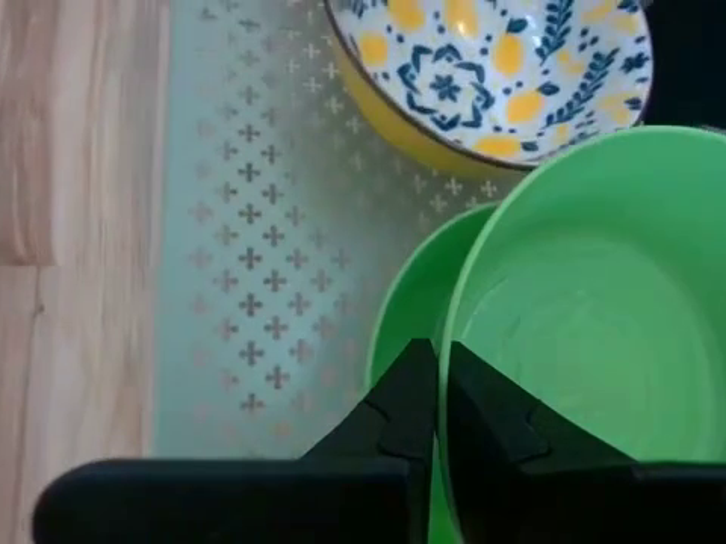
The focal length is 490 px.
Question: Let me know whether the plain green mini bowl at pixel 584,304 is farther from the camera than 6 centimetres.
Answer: Yes

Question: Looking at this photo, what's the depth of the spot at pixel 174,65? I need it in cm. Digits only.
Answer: 32.8

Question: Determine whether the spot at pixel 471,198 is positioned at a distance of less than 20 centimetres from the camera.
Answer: No

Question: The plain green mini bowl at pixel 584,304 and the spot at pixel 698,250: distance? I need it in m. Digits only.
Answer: 0.036

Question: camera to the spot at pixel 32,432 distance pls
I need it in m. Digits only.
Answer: 0.254

